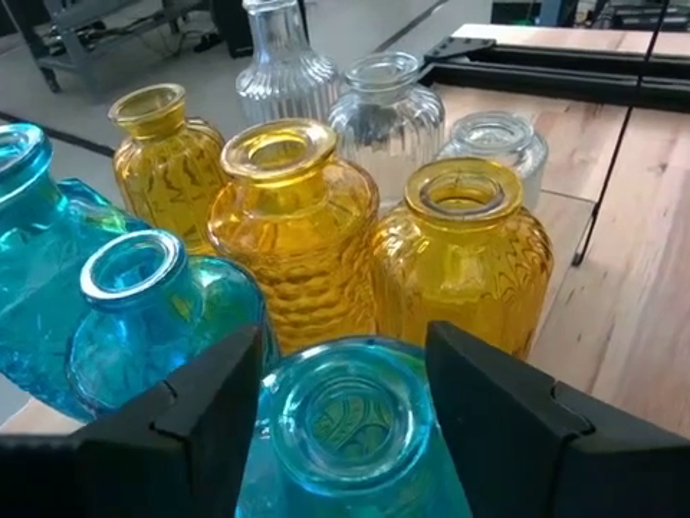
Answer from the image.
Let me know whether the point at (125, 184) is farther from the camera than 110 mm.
yes

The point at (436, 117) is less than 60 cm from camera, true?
yes

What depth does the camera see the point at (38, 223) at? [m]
Seen from the camera, the point at (38, 223) lies at a depth of 0.146 m.

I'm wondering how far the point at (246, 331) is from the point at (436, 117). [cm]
The direct distance between the point at (436, 117) and the point at (246, 331) works out to 17.7 cm.

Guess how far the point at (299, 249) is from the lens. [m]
The distance from the camera to the point at (299, 249) is 0.175 m.

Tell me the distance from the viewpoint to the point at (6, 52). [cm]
From the viewpoint of this photo, the point at (6, 52) is 389.2 cm away.

